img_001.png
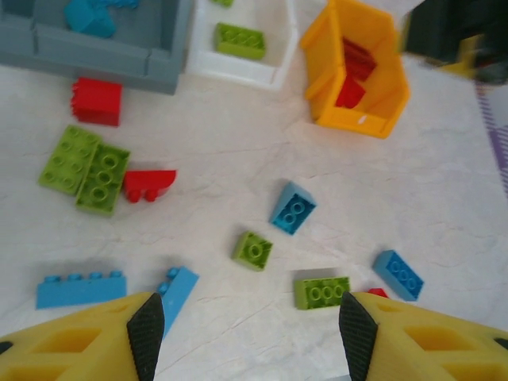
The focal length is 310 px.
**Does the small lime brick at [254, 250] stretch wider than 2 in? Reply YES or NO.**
NO

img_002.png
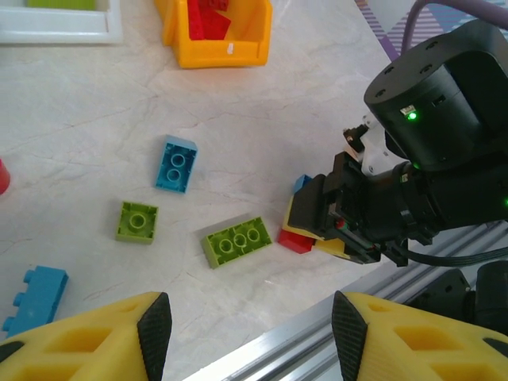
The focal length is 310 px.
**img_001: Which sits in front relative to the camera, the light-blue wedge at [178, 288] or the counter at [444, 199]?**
the light-blue wedge

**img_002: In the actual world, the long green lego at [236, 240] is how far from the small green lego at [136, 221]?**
around 3.8 in

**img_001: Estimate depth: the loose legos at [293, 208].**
around 13.9 in

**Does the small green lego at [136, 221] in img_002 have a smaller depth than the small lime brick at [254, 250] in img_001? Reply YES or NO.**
YES

